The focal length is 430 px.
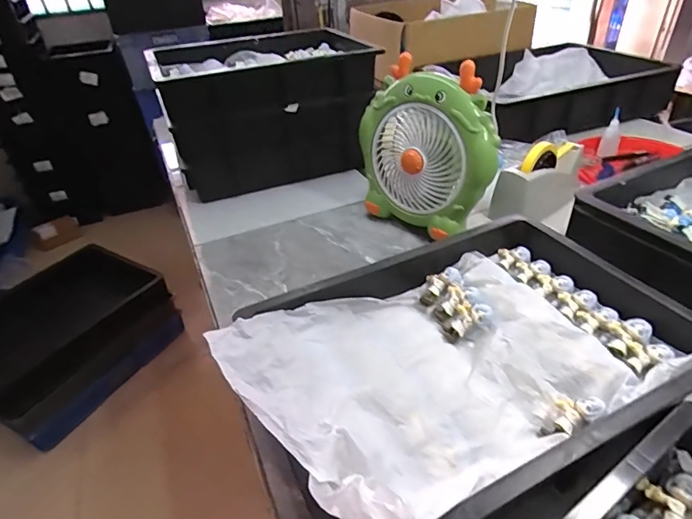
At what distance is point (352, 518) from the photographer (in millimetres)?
304

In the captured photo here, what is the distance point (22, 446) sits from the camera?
1609 mm

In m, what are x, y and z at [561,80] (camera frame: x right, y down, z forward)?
(0.634, -0.525, 1.273)

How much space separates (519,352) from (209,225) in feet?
2.456

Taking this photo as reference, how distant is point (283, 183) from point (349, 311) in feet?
1.764

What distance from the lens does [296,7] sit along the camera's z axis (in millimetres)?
2123

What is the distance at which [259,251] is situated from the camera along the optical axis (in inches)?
31.51

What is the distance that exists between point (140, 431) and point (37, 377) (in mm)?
484

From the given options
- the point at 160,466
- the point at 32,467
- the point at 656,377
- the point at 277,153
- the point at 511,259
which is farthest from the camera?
the point at 160,466

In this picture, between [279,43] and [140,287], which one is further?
[140,287]

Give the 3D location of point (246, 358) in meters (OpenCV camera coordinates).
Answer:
(-0.101, 0.100, 0.439)

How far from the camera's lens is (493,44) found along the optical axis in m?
1.361

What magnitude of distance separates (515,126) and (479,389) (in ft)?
2.448

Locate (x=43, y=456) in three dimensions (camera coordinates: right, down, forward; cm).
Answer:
(-115.0, 75.1, 165.0)

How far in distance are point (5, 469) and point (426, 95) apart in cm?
192.9

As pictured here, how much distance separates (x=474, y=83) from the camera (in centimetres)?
61.9

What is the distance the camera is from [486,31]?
1335 millimetres

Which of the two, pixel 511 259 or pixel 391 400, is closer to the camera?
pixel 391 400

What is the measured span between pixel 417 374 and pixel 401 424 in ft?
0.214

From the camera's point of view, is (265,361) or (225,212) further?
(225,212)

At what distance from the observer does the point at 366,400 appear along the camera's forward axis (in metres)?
0.430

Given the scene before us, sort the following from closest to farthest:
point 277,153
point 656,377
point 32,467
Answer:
1. point 656,377
2. point 277,153
3. point 32,467

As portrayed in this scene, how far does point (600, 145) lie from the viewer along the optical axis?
3.166ft
